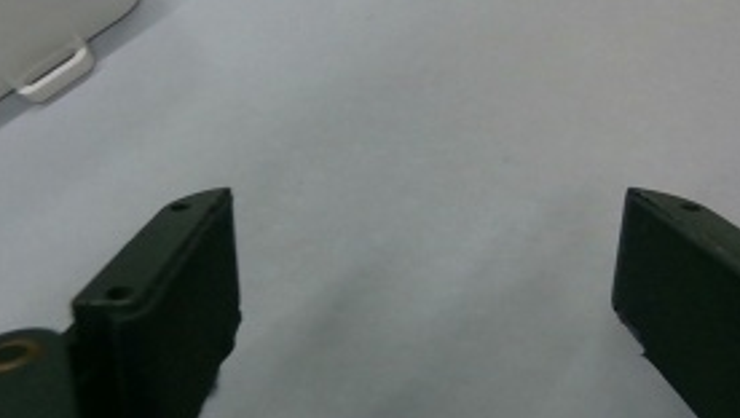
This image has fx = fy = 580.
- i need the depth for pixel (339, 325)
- 12.4 centimeters
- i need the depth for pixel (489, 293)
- 12.2 centimeters
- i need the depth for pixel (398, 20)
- 15.3 centimeters
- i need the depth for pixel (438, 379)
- 11.7 centimeters
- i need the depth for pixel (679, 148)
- 12.8 centimeters
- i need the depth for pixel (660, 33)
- 14.0 centimeters
